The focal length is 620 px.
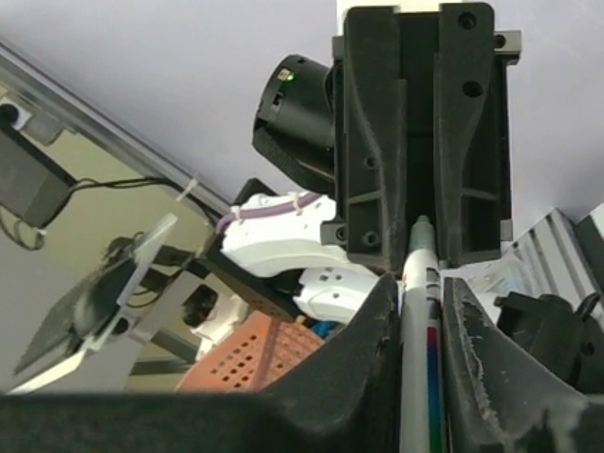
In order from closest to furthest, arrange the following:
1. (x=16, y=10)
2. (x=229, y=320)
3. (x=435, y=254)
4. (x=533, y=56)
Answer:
(x=435, y=254) → (x=533, y=56) → (x=16, y=10) → (x=229, y=320)

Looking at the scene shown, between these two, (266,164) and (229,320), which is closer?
(266,164)

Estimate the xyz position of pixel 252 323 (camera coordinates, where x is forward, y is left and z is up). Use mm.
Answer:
(1001, 72, -151)

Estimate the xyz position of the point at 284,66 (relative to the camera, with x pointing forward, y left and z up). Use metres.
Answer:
(0.335, 0.008, 0.086)

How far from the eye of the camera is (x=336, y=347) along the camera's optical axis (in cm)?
9.9

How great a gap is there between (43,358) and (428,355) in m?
0.791

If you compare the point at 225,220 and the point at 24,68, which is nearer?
the point at 225,220

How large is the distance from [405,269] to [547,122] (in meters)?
0.628

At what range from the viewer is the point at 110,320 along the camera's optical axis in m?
0.692

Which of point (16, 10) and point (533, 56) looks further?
point (16, 10)

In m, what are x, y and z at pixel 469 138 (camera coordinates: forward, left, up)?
(0.196, -0.055, 0.029)

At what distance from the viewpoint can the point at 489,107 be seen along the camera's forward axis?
234 mm

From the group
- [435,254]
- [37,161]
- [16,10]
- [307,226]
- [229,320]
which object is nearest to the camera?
[435,254]

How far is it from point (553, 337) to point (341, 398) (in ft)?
1.482

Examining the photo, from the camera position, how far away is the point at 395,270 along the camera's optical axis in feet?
0.545

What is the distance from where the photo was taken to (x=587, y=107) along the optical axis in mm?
694

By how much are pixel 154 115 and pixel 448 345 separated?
705 mm

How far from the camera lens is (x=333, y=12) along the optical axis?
2.190 ft

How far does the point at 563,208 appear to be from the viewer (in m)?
0.775

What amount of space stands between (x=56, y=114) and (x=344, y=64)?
0.605m

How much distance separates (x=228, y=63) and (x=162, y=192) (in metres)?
0.195

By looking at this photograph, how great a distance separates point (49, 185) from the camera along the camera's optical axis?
673 mm

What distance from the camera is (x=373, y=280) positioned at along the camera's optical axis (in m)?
0.550
